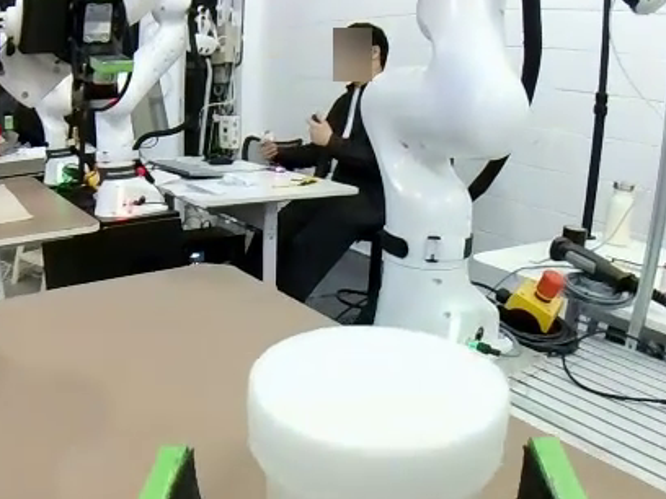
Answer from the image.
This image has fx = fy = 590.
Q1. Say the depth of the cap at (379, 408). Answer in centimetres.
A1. 9.8 centimeters

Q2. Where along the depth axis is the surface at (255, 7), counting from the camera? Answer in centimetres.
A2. 455.0 centimeters

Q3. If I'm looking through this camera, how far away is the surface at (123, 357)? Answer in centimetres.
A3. 48.9 centimeters

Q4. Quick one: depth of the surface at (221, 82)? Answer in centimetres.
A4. 480.7 centimeters

